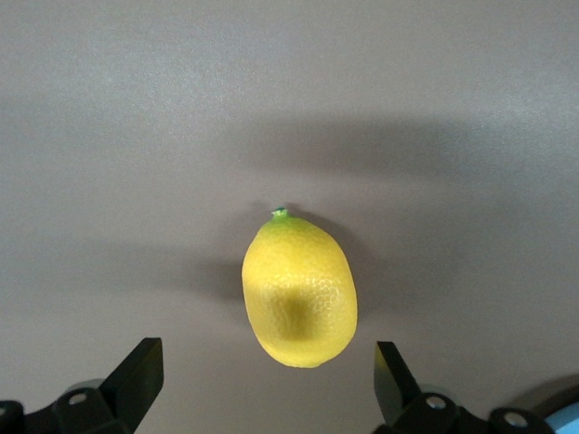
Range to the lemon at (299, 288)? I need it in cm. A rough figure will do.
18 cm
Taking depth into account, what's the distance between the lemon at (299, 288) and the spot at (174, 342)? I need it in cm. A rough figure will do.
13 cm
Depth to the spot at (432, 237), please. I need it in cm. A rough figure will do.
23 cm
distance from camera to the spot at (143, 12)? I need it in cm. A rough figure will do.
20 cm
